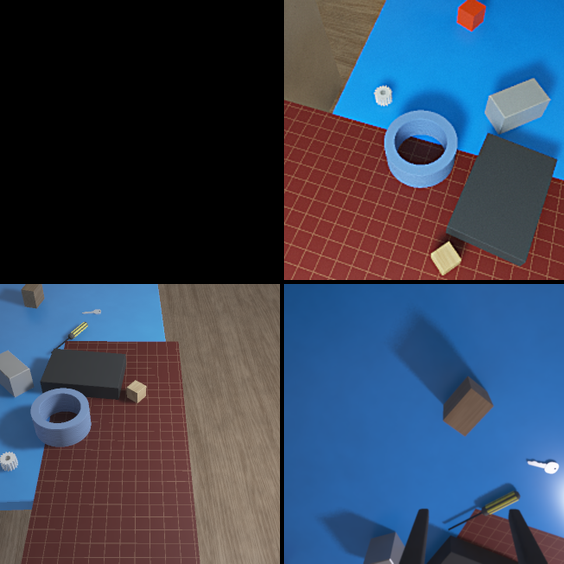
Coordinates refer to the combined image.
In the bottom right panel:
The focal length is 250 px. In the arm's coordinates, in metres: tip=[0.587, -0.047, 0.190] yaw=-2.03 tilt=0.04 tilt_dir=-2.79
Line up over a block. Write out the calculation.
Block: at (467, 406)
Going straight down, the gripper lands at: (458, 414)
Error right in the picture ≈ 0.009 m
Error up in the picture ≈ 0.010 m
Picture right, in the arm's axes = (cos(yaw), sin(yaw)) = (cos(-2.03), sin(-2.03)) = (-0.443, -0.896)
Picture up, in the arm's axes = (-sin(yaw), cos(yaw)) = (0.896, -0.443)
Move = error right × picture right + error up × picture up = 0.009 × (-0.443, -0.896) + 0.010 × (0.896, -0.443) = (0.005, -0.012) m
Target = tip + move = (0.587, -0.047) + (0.005, -0.012) = (0.592, -0.059) m
Length of the move = √(0.005² + (-0.012)²) = 0.013 m
Lined up to begin with (within 0.02 m)? 0.013 < 0.02, so yes
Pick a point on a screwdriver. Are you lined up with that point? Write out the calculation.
Screwdriver: at (495, 506)
Going straight down, the gripper lands at: (458, 414)
Error right in the picture ≈ 0.061 m
Error up in the picture ≈ -0.172 m
Picture right, in the arm's axes = (cos(yaw), sin(yaw)) = (cos(-2.03), sin(-2.03)) = (-0.443, -0.896)
Picture up, in the arm's axes = (-sin(yaw), cos(yaw)) = (0.896, -0.443)
Move = error right × picture right + error up × picture up = 0.061 × (-0.443, -0.896) + (-0.172) × (0.896, -0.443) = (-0.181, 0.022) m
Target = tip + move = (0.587, -0.047) + (-0.181, 0.022) = (0.406, -0.025) m
Length of the move = √((-0.181)² + 0.022²) = 0.182 m
Lined up (within 0.02 m)? 0.182 ≥ 0.02, so no
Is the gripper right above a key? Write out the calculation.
Key: at (546, 467)
Going straight down, the gripper lands at: (458, 414)
Error right in the picture ≈ 0.135 m
Error up in the picture ≈ -0.105 m
Picture right, in the arm's axes = (cos(yaw), sin(yaw)) = (cos(-2.03), sin(-2.03)) = (-0.443, -0.896)
Picture up, in the arm's axes = (-sin(yaw), cos(yaw)) = (0.896, -0.443)
Move = error right × picture right + error up × picture up = 0.135 × (-0.443, -0.896) + (-0.105) × (0.896, -0.443) = (-0.154, -0.074) m
Target = tip + move = (0.587, -0.047) + (-0.154, -0.074) = (0.433, -0.121) m
Length of the move = √((-0.154)² + (-0.074)²) = 0.171 m
Lined up (within 0.02 m)? 0.171 ≥ 0.02, so no
